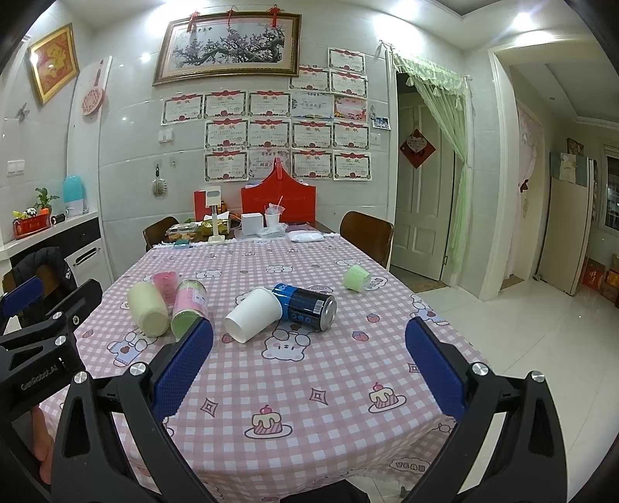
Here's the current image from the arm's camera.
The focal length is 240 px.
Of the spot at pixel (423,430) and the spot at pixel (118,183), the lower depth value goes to the spot at pixel (423,430).
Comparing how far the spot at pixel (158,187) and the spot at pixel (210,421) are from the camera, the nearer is the spot at pixel (210,421).
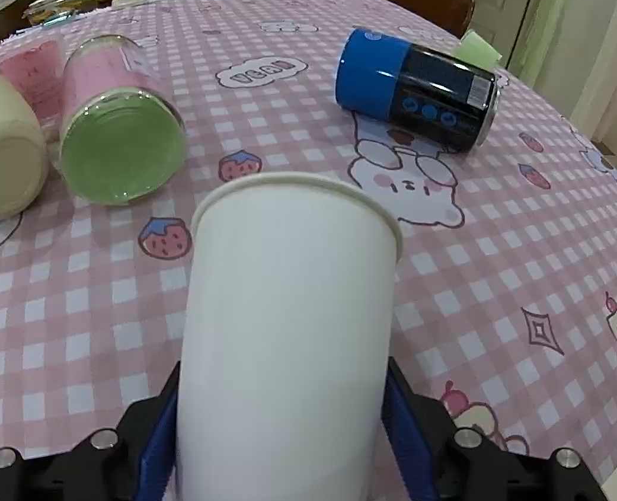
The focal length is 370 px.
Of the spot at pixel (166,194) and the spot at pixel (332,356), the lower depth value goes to the spot at pixel (332,356).
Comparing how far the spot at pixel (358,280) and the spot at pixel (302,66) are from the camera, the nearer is the spot at pixel (358,280).
